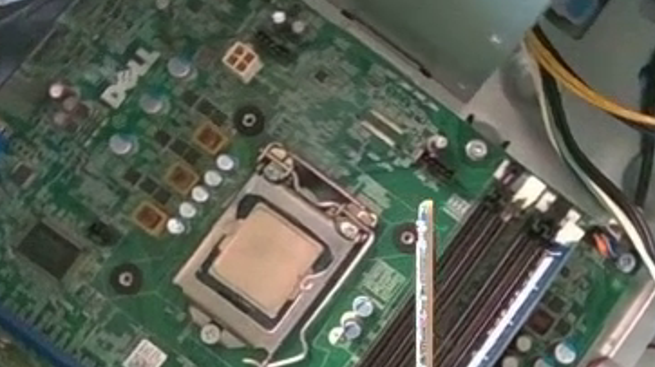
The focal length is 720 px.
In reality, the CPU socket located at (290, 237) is 50 mm wide.
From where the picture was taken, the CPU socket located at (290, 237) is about 267 mm away.
